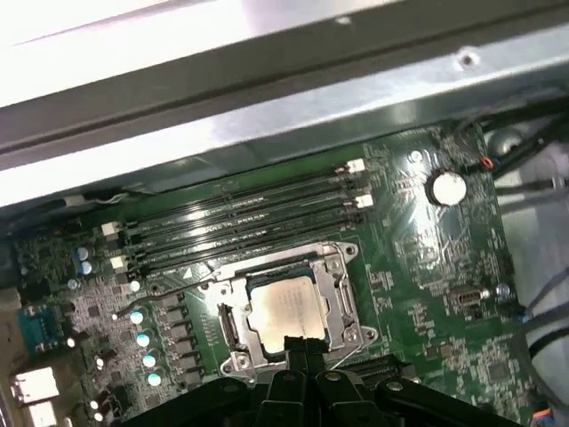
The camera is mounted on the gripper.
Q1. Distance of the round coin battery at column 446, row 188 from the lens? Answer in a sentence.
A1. The estimated depth of the round coin battery at column 446, row 188 from the camera is 214 millimetres.

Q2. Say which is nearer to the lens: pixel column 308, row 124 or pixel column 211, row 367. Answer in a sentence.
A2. Of pixel column 308, row 124 and pixel column 211, row 367, the camera is closer to pixel column 308, row 124.

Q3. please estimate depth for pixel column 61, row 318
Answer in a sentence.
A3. Judging by eye, pixel column 61, row 318 is 229 millimetres from the camera.

